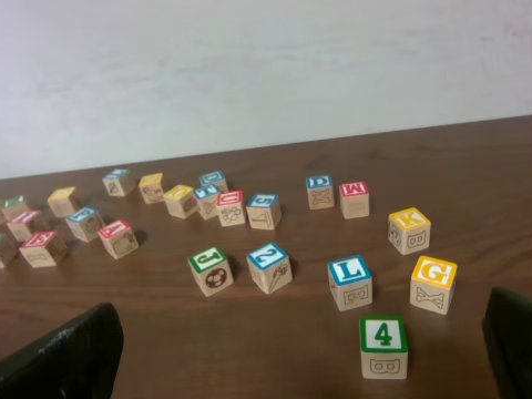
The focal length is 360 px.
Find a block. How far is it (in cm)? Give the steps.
Position in the image: (436, 270)
Opposite edges: (426, 308), (438, 259)
Size in pixels = sqrt((438 - 426)^2 + (308 - 259)^2) = 50 px
True size ≈ 4.0 cm
Distance from the camera = focal length * true size / size in pixels = 360 * 4.0 / 50 = 28.8 cm
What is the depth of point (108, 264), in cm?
40.1
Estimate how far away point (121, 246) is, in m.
0.404
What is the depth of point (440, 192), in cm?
43.9
